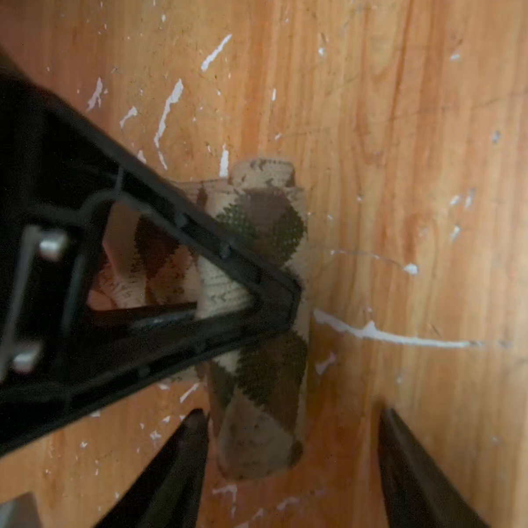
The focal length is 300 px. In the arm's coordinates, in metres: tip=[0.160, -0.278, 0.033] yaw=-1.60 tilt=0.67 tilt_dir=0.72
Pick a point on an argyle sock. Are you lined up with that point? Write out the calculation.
Argyle sock: at (262, 388)
Where the gripper would land if lowered straight down: (287, 422)
Gap right in the picture: about -0.006 m
Gap up in the picture: about 0.012 m
Picture right, in the arm's axes = (cos(yaw), sin(yaw)) = (cos(-1.60), sin(-1.60)) = (-0.029, -1.000)
Picture up, in the arm's axes = (-sin(yaw), cos(yaw)) = (1.000, -0.029)
Move = gap right * picture right + gap up * picture up = -0.006 * (-0.029, -1.000) + 0.012 * (1.000, -0.029) = (0.012, 0.006) m
Goal = tip + move = (0.160, -0.278) + (0.012, 0.006) = (0.172, -0.272) m
Distance to move = sqrt(0.012^2 + 0.006^2) = 0.013 m
Lined up (within 0.02 m)? 0.013 < 0.02, so yes
